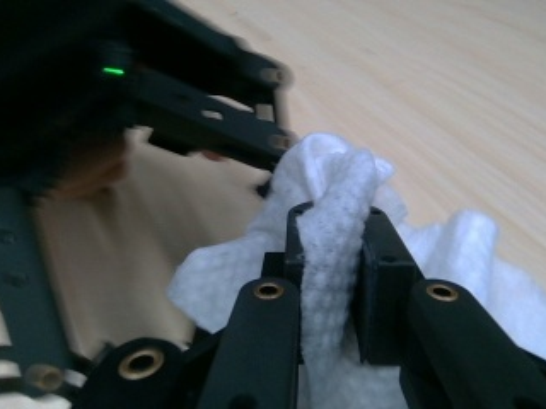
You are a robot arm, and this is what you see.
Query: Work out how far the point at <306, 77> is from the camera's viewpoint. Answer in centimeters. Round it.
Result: 26 cm
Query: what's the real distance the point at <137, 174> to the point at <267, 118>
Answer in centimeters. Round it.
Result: 10 cm
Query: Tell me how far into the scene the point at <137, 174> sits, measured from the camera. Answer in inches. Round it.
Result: 8 in
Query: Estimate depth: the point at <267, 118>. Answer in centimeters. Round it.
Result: 13 cm
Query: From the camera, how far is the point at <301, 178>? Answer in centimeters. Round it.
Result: 9 cm
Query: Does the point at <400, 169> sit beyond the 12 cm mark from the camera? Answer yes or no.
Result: Yes
